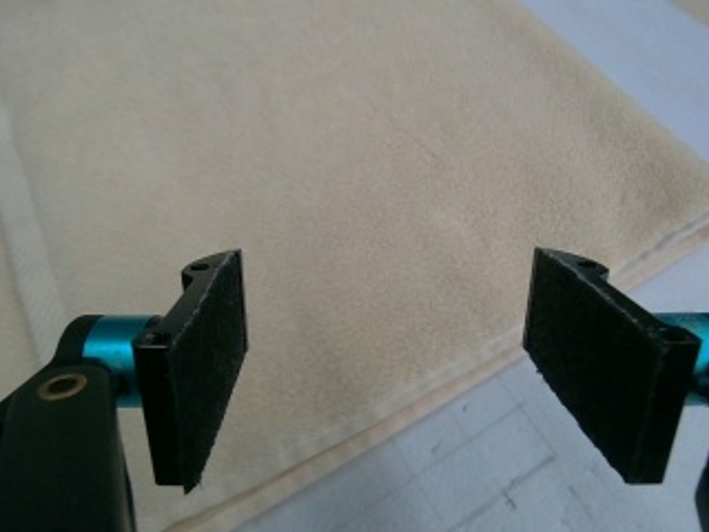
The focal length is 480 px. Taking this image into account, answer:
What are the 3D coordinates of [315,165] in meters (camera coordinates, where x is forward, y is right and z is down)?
(0.225, -0.018, -0.047)

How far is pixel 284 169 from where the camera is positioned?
222 mm

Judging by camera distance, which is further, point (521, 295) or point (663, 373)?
point (521, 295)

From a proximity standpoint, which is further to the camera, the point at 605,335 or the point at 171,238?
the point at 171,238

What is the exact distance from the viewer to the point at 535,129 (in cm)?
25.0

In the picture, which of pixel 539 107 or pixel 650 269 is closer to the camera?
pixel 650 269

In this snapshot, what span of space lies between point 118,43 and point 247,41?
70 millimetres

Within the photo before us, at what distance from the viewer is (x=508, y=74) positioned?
270mm

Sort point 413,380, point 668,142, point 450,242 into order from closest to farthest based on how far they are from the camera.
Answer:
point 413,380, point 450,242, point 668,142

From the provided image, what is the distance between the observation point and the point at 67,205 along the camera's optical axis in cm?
20.5

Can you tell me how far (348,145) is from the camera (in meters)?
0.23

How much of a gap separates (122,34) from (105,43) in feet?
0.04

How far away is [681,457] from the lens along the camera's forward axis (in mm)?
176

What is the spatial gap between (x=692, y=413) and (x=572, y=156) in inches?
4.97

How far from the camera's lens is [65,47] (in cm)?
25.5

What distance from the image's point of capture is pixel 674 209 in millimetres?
233

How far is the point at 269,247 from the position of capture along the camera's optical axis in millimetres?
201

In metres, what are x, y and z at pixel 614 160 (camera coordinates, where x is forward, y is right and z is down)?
(0.245, 0.130, -0.053)

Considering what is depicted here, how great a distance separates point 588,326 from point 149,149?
20.6 centimetres

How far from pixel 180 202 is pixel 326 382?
0.337ft

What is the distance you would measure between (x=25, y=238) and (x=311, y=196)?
12.2 centimetres

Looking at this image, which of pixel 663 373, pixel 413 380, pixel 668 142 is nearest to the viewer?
pixel 663 373

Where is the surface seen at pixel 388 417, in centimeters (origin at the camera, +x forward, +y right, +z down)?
(17.2, 1.2, 5.4)
